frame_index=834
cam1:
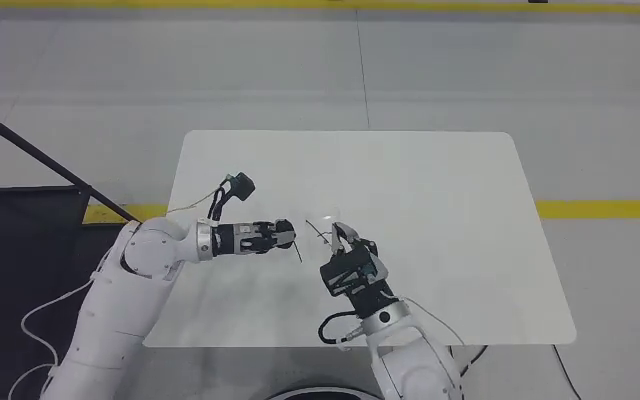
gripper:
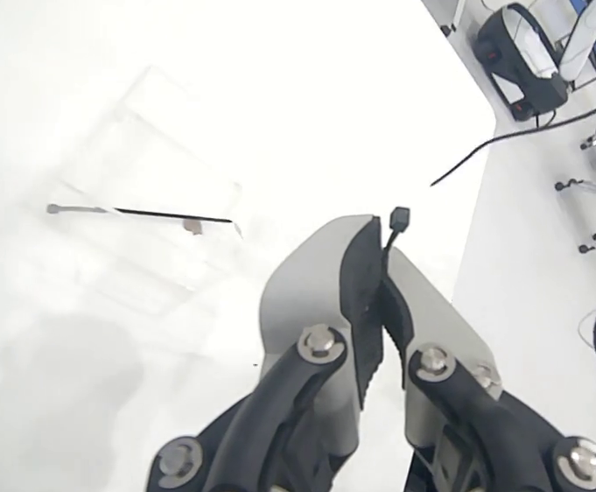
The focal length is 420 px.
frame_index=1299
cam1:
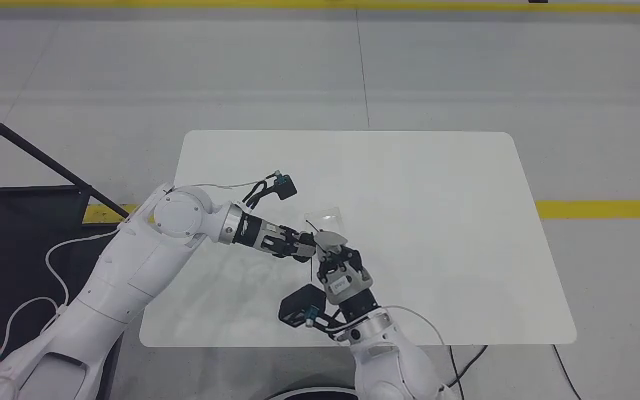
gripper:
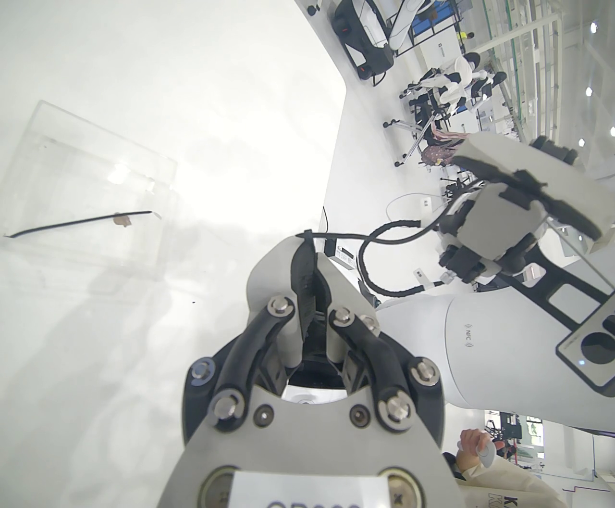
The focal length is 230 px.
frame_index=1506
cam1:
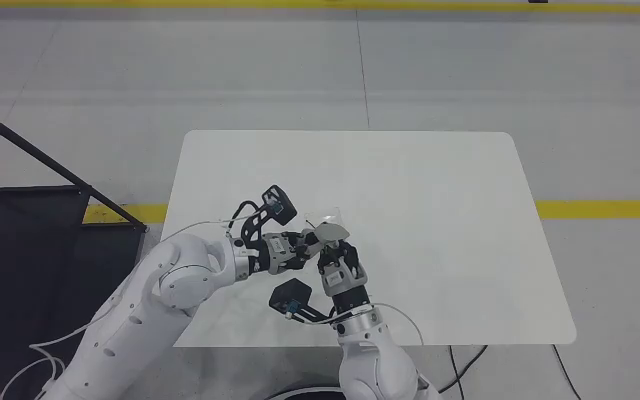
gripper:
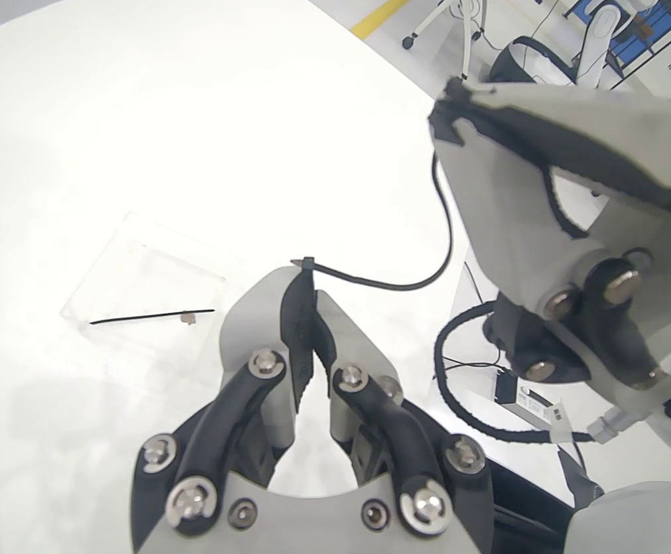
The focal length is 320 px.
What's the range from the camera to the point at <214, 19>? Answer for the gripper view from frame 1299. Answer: 28.5cm
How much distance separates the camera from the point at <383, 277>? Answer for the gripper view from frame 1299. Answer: 221.6cm
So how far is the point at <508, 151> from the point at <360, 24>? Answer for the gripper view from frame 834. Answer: 229.4cm
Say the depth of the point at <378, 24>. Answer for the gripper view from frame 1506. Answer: 212.6cm
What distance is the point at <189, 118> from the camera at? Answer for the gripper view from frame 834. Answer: 30.8cm
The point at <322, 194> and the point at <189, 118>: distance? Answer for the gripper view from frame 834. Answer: 11.9cm
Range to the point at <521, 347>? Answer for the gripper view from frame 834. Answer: 183.5cm
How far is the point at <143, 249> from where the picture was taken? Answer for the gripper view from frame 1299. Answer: 20.1cm
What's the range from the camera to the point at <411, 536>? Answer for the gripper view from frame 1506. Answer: 5.4cm
